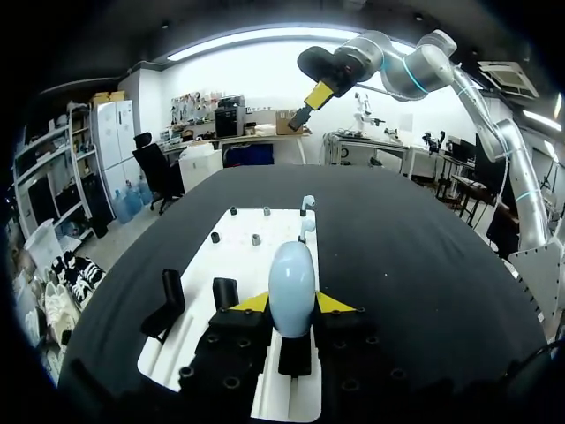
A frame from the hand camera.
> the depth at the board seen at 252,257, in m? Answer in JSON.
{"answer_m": 0.220}
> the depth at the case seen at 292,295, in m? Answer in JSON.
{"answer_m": 0.088}
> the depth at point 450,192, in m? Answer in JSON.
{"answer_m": 2.495}
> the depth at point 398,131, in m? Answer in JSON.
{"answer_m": 2.092}
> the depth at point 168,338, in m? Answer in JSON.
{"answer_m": 0.115}
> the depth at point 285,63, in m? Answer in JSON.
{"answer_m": 2.198}
